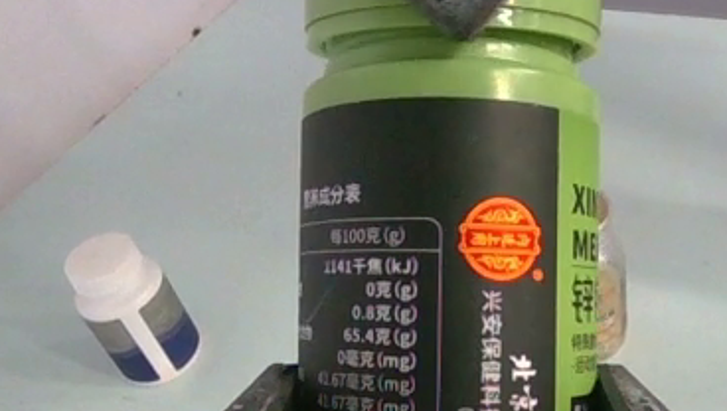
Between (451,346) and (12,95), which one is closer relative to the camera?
(451,346)

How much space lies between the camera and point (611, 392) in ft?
0.408

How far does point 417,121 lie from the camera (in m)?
0.127

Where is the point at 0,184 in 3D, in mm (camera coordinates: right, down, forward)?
(-293, -15, 738)

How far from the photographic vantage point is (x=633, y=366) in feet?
1.455

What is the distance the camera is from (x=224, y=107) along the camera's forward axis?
29.65 inches

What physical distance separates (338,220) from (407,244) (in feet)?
0.042

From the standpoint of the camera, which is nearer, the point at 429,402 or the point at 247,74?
the point at 429,402

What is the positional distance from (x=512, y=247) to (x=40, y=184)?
668 mm

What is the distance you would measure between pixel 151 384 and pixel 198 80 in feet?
1.164

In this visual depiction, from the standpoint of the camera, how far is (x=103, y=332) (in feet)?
1.617

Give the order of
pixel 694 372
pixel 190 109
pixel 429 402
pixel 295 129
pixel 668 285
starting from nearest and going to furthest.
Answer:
pixel 429 402 < pixel 694 372 < pixel 668 285 < pixel 295 129 < pixel 190 109

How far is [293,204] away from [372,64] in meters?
0.495

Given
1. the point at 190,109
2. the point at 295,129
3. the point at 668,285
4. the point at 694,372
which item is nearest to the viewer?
the point at 694,372

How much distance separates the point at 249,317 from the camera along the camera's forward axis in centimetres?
54.6

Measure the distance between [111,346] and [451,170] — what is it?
0.417 metres

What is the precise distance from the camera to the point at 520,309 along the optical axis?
12.2 centimetres

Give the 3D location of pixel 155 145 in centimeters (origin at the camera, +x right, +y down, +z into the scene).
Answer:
(-16.9, -4.8, 73.4)

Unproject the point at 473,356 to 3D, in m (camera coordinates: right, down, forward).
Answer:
(0.016, 0.022, 0.120)

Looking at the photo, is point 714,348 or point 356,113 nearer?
point 356,113

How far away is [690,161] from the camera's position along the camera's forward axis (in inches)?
22.08

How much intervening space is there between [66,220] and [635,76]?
17.77 inches

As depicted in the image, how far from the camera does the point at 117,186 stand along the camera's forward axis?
2.296 feet
